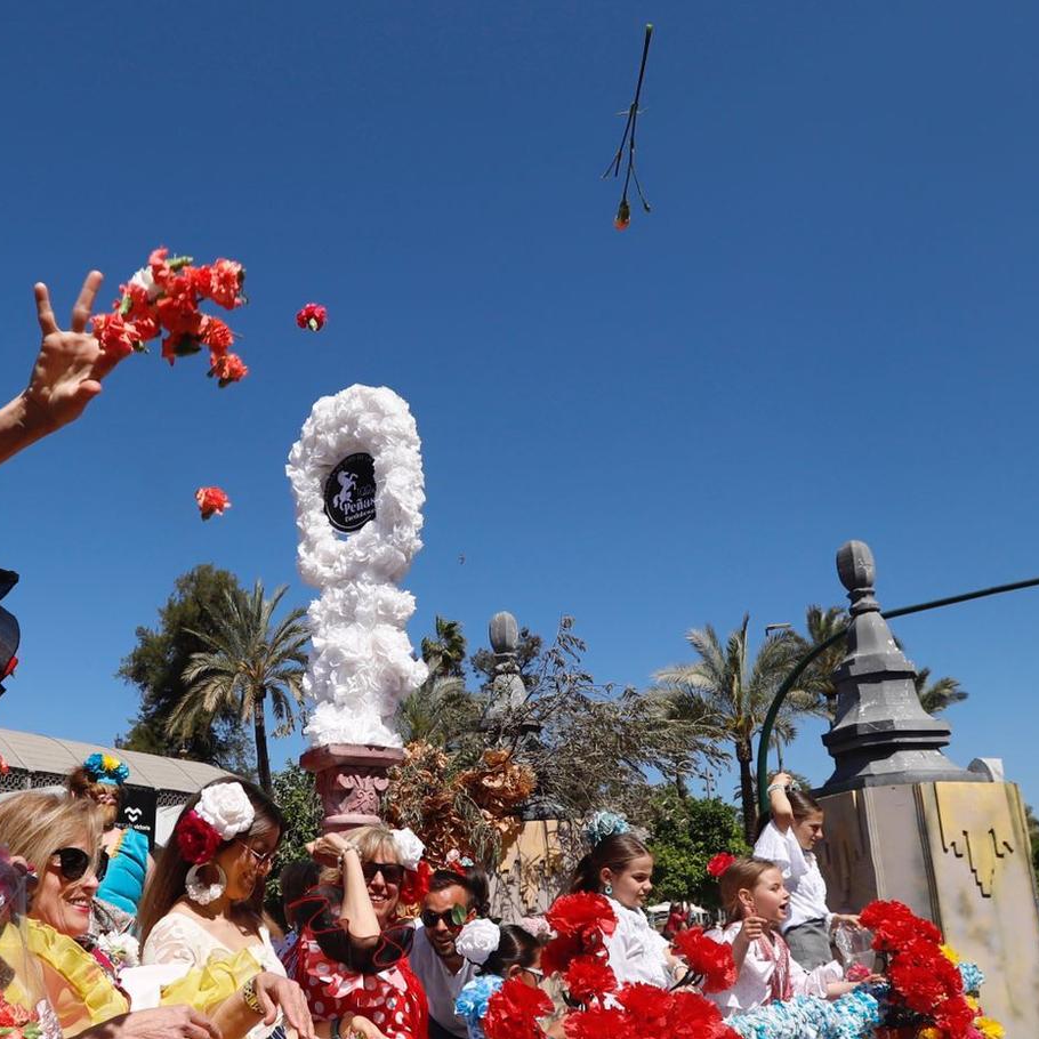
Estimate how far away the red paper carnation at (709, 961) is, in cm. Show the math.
Edges: (689, 928), (729, 988)
Real span ≈ 24.5 cm
Span in the image = sqrt((729 - 689)^2 + (988 - 928)^2) = 72 px
Focal length ≈ 1070 px
Depth = focal length * real span / span in the image = 1070 * 24.5 / 72 = 364.1 cm
